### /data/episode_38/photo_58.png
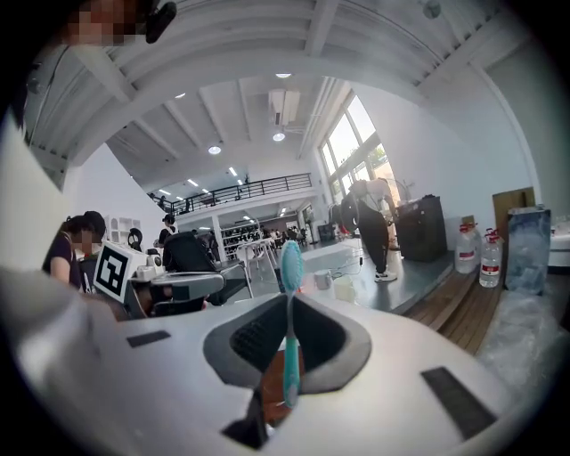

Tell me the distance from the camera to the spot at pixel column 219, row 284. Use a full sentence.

In this image, the depth of the spot at pixel column 219, row 284 is roughly 17 centimetres.

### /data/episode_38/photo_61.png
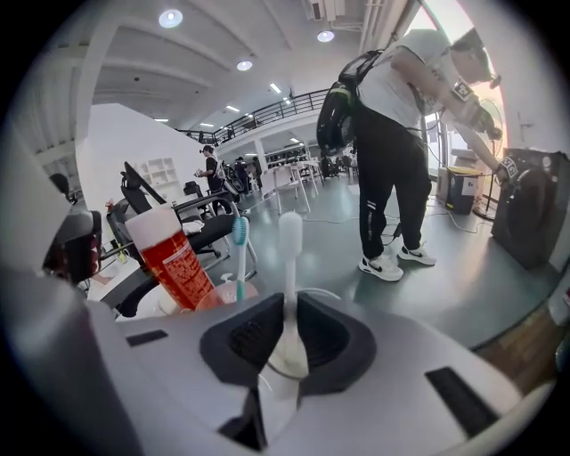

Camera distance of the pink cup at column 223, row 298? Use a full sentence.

The pink cup at column 223, row 298 lies at roughly 15 centimetres from the camera.

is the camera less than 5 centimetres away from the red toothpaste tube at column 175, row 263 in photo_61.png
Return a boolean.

false

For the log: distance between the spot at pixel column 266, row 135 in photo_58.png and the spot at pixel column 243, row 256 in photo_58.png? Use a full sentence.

The spot at pixel column 243, row 256 in photo_58.png lies at a distance from the spot at pixel column 266, row 135 in photo_58.png of about 576 centimetres.

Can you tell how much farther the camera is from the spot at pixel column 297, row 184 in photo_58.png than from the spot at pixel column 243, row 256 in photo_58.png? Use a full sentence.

The extra depth of the spot at pixel column 297, row 184 in photo_58.png over the spot at pixel column 243, row 256 in photo_58.png is 424 centimetres.

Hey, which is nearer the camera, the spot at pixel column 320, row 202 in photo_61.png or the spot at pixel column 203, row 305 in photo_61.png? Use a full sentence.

Comparing how far the spot at pixel column 320, row 202 in photo_61.png and the spot at pixel column 203, row 305 in photo_61.png are from the camera, the nearer is the spot at pixel column 203, row 305 in photo_61.png.

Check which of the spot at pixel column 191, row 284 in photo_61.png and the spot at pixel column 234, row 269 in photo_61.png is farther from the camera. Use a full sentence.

From the camera's viewpoint, the farther of the spot at pixel column 191, row 284 in photo_61.png and the spot at pixel column 234, row 269 in photo_61.png is the spot at pixel column 234, row 269 in photo_61.png.

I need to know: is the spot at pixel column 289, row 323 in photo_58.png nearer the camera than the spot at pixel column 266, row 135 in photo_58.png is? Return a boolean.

true

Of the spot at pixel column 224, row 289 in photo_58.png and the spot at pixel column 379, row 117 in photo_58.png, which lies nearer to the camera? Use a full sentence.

Of the spot at pixel column 224, row 289 in photo_58.png and the spot at pixel column 379, row 117 in photo_58.png, the camera is closer to the spot at pixel column 224, row 289 in photo_58.png.

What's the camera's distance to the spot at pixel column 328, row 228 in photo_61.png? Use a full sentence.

Looking through the camera, the spot at pixel column 328, row 228 in photo_61.png is about 148 centimetres away.

